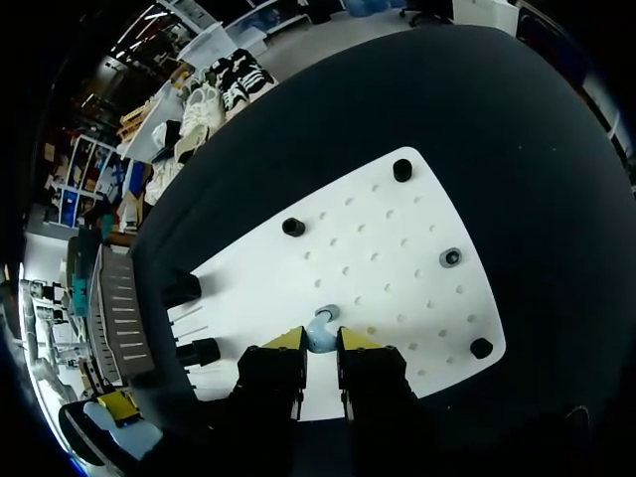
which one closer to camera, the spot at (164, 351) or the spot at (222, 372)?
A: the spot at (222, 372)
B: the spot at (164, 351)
A
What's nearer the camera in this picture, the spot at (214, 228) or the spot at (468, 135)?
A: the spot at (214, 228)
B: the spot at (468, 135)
B
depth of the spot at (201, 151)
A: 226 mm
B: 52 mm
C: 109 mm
A
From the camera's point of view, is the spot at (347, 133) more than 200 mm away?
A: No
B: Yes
A
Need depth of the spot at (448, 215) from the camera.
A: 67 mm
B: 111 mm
B
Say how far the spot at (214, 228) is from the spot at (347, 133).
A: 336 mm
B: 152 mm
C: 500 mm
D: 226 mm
B
